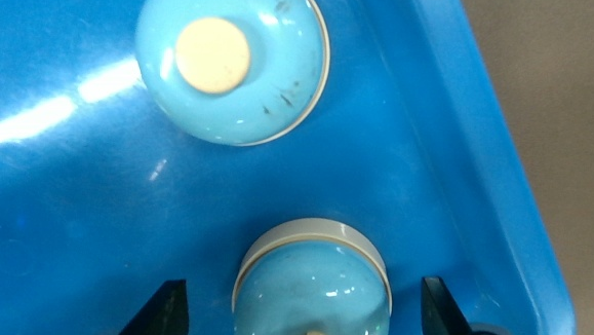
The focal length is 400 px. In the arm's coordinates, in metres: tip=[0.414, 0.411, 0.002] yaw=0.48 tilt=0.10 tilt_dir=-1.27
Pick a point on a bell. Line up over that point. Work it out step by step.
Bell: at (310, 298)
Going straight down, the gripper lands at: (304, 285)
Gap right in the picture ~ 0.005 m
Gap up in the picture ~ 0.013 m (measured in the arm's xy plane; from this camera angle, the point appears below the landing spot)
Picture right, in the arm's axes = (cos(yaw), sin(yaw)) = (cos(0.48), sin(0.48)) = (0.887, 0.462)
Picture up, in the arm's axes = (-sin(yaw), cos(yaw)) = (-0.462, 0.887)
Move = gap right * picture right + gap up * picture up = 0.005 * (0.887, 0.462) + 0.013 * (-0.462, 0.887) = (-0.002, 0.014) m
Target = tip + move = (0.414, 0.411) + (-0.002, 0.014) = (0.412, 0.425) m
Length of the move = sqrt((-0.002)**2 + 0.014**2) = 0.014 m
Lined up already (within 0.02 m)? 0.014 < 0.02, so yes
